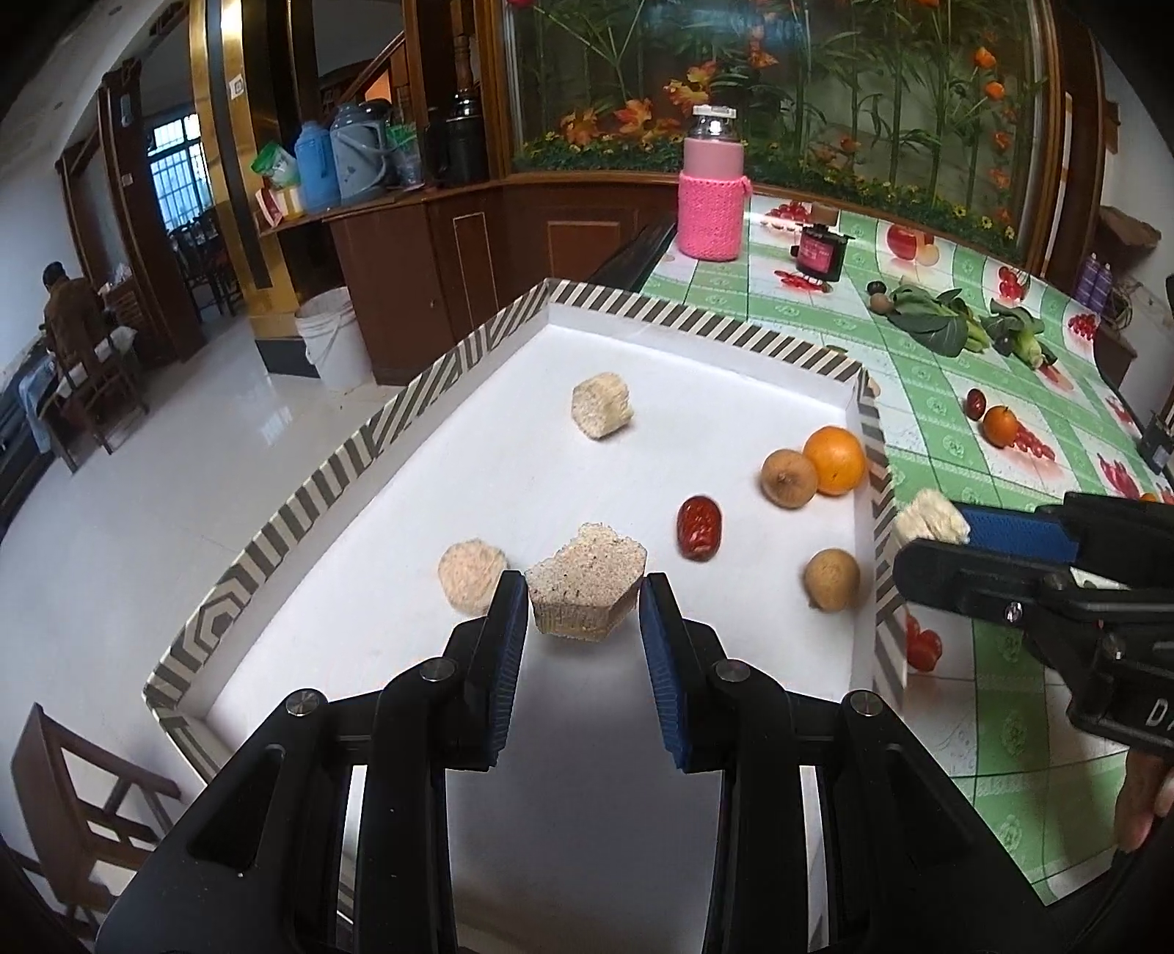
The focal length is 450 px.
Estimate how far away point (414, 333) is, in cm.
148.0
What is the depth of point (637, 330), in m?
0.29
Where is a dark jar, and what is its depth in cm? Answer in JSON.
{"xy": [817, 254], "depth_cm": 42.6}
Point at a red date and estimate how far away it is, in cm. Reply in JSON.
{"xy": [698, 527], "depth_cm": 17.8}
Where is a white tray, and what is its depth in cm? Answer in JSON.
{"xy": [704, 320], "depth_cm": 27.4}
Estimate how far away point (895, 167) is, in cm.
87.6
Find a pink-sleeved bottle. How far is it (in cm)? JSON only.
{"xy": [709, 199], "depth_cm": 41.3}
